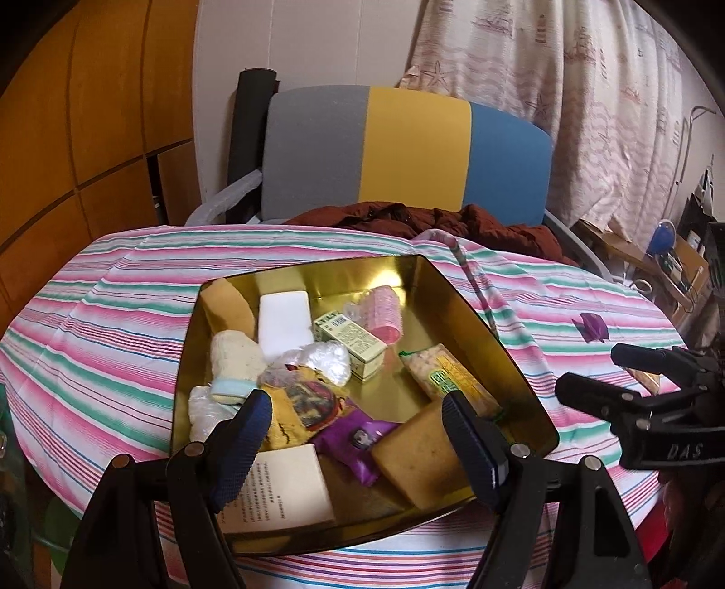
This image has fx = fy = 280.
> Distance of the tan sponge at pixel (417,453) from the lens? Use metres.
About 0.153 m.
> Say how far the pink roller at pixel (385,313) is from the white block at pixel (286,324). Use metres.
About 0.103 m.
> The white block at pixel (286,324) vs the printed leaflet at pixel (281,490), which is nearer the lens?
The printed leaflet.
> Could you estimate how far the purple packet at pixel (592,326) is from the camera? Use metres.
About 0.329 m.
> What's the depth of the pink roller at pixel (385,313) in this frame? Use metres.
About 0.281 m.
